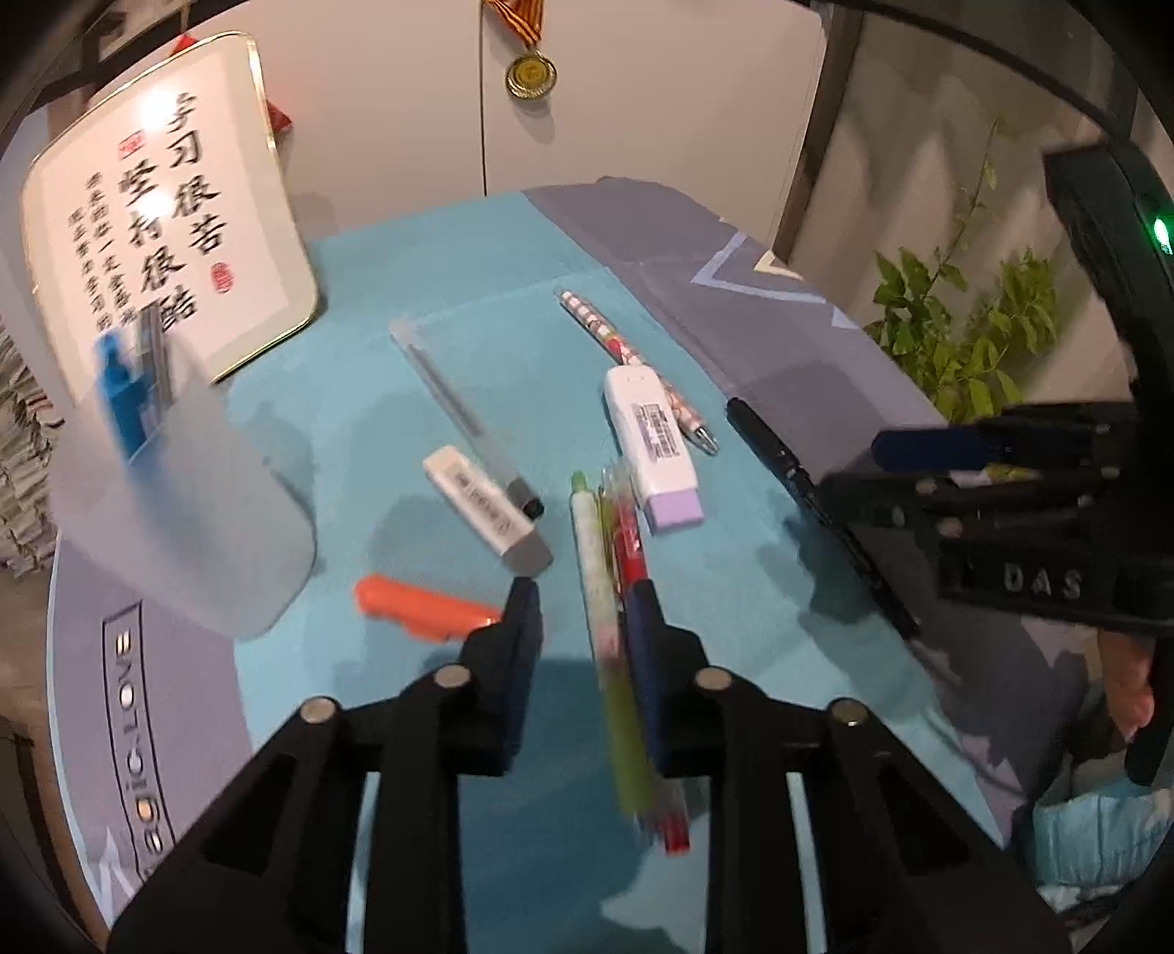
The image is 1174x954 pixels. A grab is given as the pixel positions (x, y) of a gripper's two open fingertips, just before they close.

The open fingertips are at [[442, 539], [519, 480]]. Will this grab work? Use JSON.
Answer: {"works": true}

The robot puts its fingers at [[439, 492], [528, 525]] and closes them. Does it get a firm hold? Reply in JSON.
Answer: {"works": false, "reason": "too_narrow"}

